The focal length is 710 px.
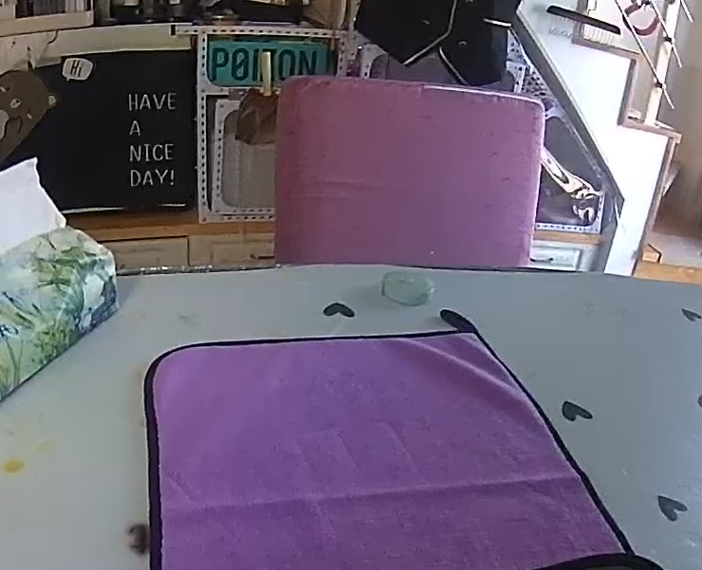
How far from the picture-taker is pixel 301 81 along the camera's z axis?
1774mm

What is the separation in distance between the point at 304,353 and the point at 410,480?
158mm

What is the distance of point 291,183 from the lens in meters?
1.845

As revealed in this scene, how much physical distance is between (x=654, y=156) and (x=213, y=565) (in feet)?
7.819

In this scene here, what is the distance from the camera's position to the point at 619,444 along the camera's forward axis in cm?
51.5

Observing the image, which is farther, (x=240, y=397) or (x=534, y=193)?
(x=534, y=193)

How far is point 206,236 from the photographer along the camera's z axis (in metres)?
2.093

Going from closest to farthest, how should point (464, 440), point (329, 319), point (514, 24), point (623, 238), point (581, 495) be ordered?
point (581, 495), point (464, 440), point (329, 319), point (514, 24), point (623, 238)

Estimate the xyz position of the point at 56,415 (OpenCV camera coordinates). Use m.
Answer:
(-0.207, 0.086, 0.462)

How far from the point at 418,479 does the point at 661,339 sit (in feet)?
1.258

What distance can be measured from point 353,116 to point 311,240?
35.1 centimetres

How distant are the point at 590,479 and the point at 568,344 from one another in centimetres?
19.2

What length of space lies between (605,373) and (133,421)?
0.406 m

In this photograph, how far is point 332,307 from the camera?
0.644m

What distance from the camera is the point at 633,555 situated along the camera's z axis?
379mm

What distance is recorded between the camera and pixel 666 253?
8.440 feet

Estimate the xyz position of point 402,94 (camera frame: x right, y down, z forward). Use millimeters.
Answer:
(141, -507, 1817)

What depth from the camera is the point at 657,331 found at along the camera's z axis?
2.317ft

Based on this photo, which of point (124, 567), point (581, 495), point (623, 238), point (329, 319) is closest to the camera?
point (124, 567)

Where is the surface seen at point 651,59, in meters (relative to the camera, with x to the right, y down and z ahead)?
(1.011, -0.823, 2.183)

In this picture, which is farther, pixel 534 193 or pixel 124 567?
pixel 534 193

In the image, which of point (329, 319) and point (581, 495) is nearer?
point (581, 495)

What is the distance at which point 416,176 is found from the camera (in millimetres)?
1903
